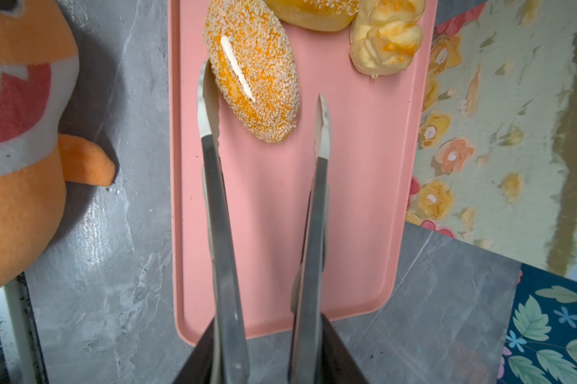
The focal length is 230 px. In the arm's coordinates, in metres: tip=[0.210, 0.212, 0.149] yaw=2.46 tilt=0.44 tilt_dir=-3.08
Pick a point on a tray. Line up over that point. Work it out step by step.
Tray: at (279, 228)
Where the gripper would land: (218, 225)
Offset right in the picture ~ 0.064 m
Offset up in the picture ~ -0.009 m
Picture right, in the arm's axes = (cos(yaw), sin(yaw)) = (cos(2.46), sin(2.46)) = (-0.777, 0.630)
Picture up, in the arm's axes = (-sin(yaw), cos(yaw)) = (-0.630, -0.777)
Move = offset right * picture right + offset up * picture up = 0.064 * (-0.777, 0.630) + (-0.009) * (-0.630, -0.777) = (-0.044, 0.047) m
Target = tip + move = (0.210, 0.212) + (-0.044, 0.047) = (0.166, 0.259) m
Length of the move = sqrt((-0.044)**2 + 0.047**2) = 0.064 m
Lined up before moving (within 0.02 m)? 0.064 >= 0.02, so no
